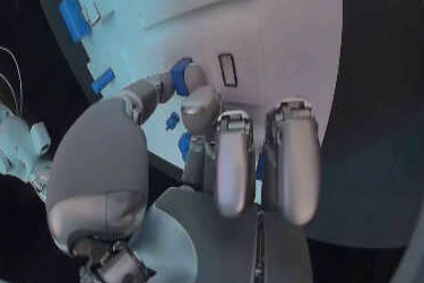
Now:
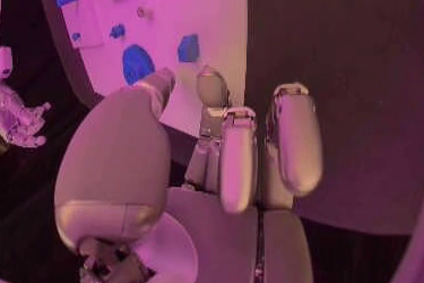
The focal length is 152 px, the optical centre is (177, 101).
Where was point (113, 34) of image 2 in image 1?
[169, 127]
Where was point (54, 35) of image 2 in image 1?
[82, 85]
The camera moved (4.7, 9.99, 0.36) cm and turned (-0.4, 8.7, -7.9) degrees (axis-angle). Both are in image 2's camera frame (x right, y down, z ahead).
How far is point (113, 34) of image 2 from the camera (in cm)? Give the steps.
In image 1: (169, 127)
Lens distortion: too large to triangulate
Depth by eye ≈ 19.5 cm
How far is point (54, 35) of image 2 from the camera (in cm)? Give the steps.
In image 1: (82, 85)
Lens distortion: too large to triangulate
Depth by eye ≈ 46.7 cm
